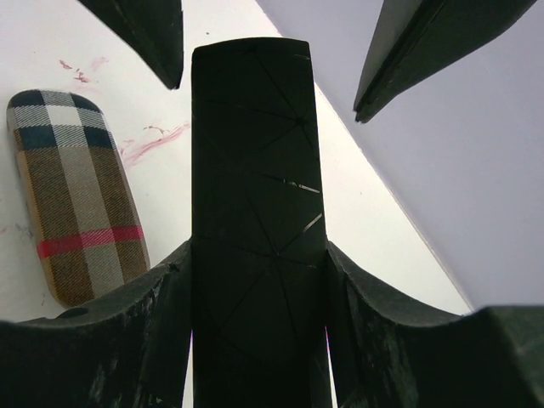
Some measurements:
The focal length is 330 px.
1. Let me check the distance from the surface at x=159, y=194 to the surface at x=388, y=56. Roughly is fine.
234 millimeters
2. Looking at this photo, what's the depth of the surface at x=388, y=56? Roughly is fine.
108 millimeters
3. How far away from the viewer does the surface at x=163, y=244 sit? Roughly is fine.
276 millimeters
4. How far into the scene is the surface at x=175, y=65, counting from the camera? Roughly is fine.
149 millimeters
5. Which object has the greater depth, the surface at x=48, y=121 or the surface at x=159, y=194?
the surface at x=159, y=194
